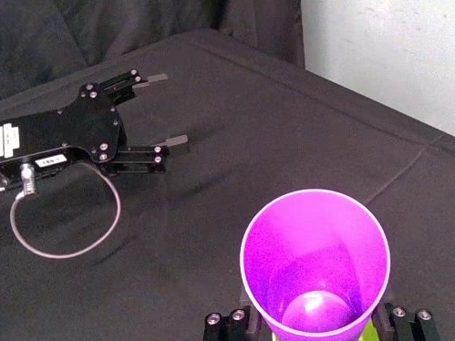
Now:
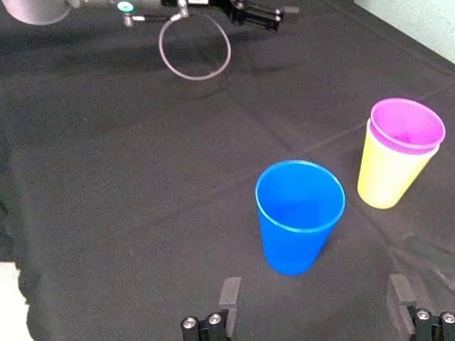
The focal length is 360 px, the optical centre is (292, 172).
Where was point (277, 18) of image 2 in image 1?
[157, 159]
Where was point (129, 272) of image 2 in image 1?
out of view
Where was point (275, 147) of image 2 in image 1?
[189, 324]
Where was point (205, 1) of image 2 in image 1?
[62, 159]
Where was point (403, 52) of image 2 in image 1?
[356, 121]
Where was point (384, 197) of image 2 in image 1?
out of view
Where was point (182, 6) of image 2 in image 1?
[27, 179]
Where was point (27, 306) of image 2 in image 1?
out of view
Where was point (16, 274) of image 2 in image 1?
out of view
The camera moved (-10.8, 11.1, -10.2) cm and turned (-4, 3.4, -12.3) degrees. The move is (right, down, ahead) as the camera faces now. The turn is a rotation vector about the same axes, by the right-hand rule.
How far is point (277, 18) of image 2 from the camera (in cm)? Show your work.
Same point in image 1: (157, 159)
Lens distortion: small
Without the rotation = (157, 159) rotated by (4, -3.4, 12.3) degrees = (140, 101)
Disparity in x = 140 - 277 = -137 px
Pixels from centre = 140 - 292 = -152 px
Depth = (focal length * move right - pixels from centre * move ahead) / disparity = (360 * (-10.8) - (-152) * (-10.2)) / (-137) = (-3888 - 1550.4) / (-137) = -5438.4 / (-137) = 39.7 cm
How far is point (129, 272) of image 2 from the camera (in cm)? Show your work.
Same point in image 1: out of view, so can't triangulate
Depth ≈ 28.5 cm
